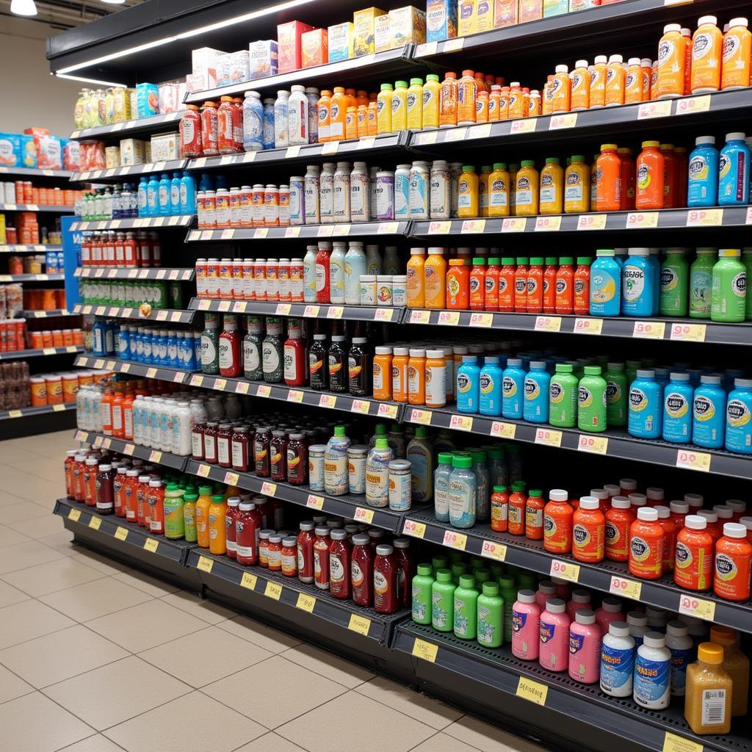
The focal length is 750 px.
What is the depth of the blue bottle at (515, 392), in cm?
280.9
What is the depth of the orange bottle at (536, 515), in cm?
279.1
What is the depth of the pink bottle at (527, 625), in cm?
272.7
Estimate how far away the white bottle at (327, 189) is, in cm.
338.5
